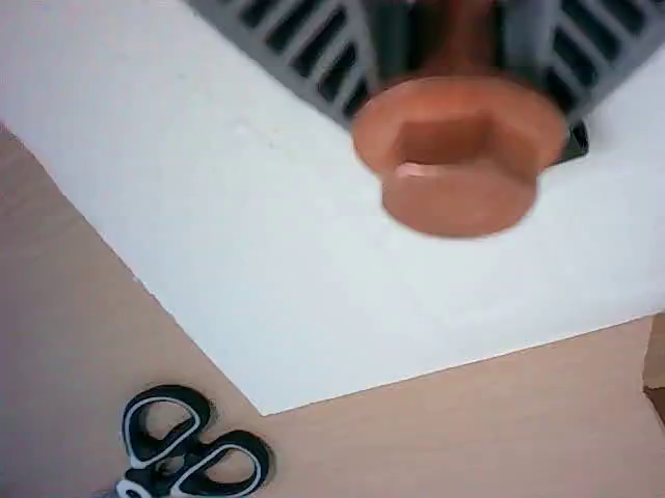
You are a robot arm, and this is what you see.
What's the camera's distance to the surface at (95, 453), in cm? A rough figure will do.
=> roughly 26 centimeters
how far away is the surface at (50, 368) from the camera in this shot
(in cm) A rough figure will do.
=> roughly 26 centimeters
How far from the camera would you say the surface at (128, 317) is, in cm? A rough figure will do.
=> roughly 26 centimeters
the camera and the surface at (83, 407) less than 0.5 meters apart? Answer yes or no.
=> yes
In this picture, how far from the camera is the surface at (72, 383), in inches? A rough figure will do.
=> roughly 10 inches
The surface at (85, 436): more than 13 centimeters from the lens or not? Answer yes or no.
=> yes
